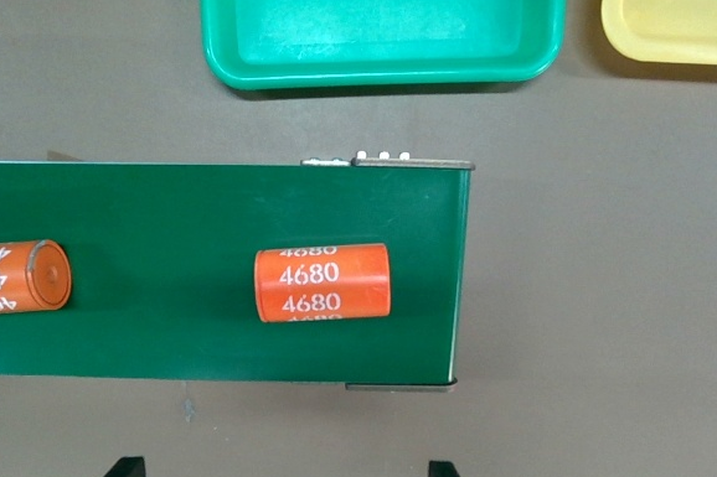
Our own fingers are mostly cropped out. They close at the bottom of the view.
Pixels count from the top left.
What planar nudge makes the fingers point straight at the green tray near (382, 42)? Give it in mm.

right: 57, up: 226

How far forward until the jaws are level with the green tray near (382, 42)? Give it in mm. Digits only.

217

